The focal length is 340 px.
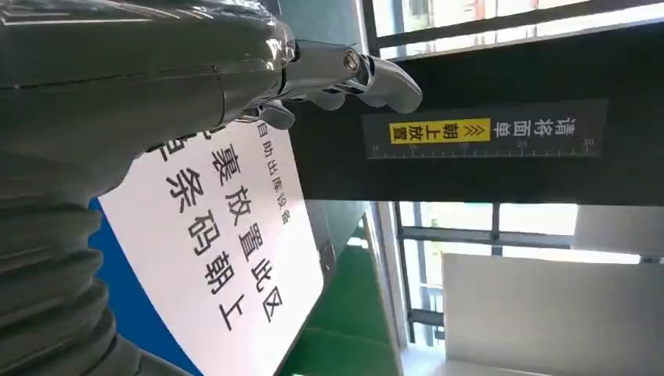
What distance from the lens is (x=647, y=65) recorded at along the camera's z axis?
0.793 feet

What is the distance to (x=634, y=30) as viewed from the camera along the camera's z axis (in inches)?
9.36

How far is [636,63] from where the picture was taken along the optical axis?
0.800 feet

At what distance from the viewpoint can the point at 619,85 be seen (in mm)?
253

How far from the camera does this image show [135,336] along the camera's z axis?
0.208m
